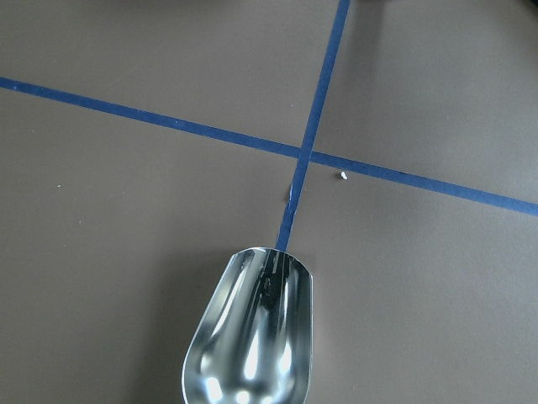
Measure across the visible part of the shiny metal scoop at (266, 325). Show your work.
Physical size ~ 9.2 cm
Opposite edges: (198, 325), (311, 325)
Size in the image = 311 - 198 = 113 px
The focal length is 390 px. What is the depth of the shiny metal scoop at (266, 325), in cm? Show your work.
Distance from the camera = focal length * physical size / size in the image = 390 * 9.2 / 113 = 31.8 cm
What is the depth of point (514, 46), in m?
0.35
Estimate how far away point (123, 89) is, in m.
0.37
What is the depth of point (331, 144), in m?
0.35
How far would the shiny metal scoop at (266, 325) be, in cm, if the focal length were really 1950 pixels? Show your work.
Distance from the camera = focal length * physical size / size in the image = 1950 * 9.2 / 113 = 158.8 cm
